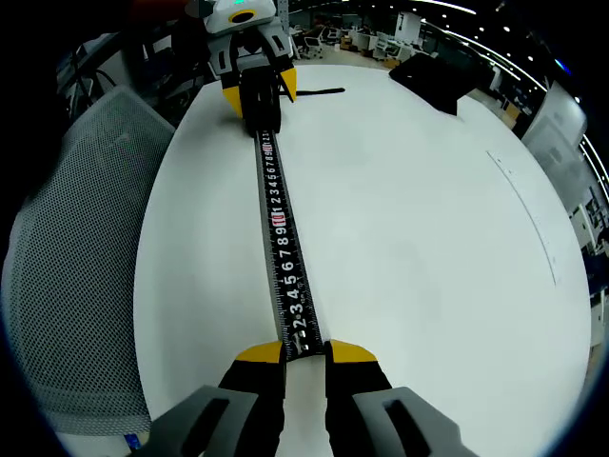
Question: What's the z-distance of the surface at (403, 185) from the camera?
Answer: Close to 179 mm.

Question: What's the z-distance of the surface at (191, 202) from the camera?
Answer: Close to 176 mm.

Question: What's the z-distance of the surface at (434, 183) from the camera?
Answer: Close to 182 mm.

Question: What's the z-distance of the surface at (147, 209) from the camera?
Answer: Close to 176 mm.

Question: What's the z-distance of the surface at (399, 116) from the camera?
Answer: Close to 239 mm.

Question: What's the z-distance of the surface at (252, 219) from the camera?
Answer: Close to 165 mm.

